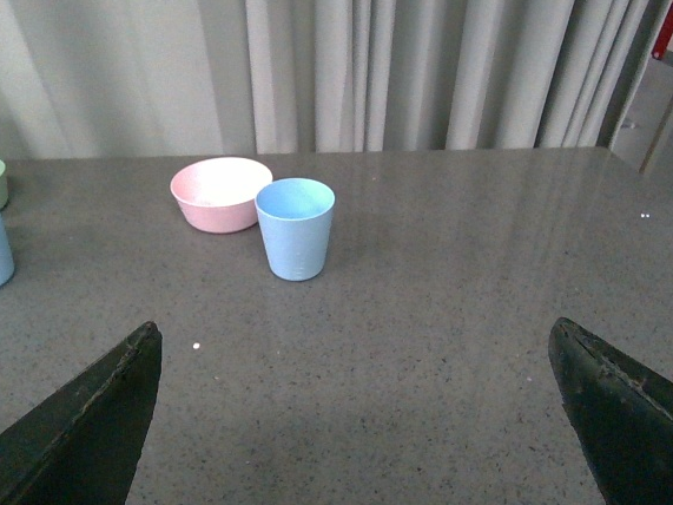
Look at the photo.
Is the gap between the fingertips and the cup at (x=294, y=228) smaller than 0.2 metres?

no

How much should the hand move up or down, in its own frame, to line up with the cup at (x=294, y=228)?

0.144 metres down

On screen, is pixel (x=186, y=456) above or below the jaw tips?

below

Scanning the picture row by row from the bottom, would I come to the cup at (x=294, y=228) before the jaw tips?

no

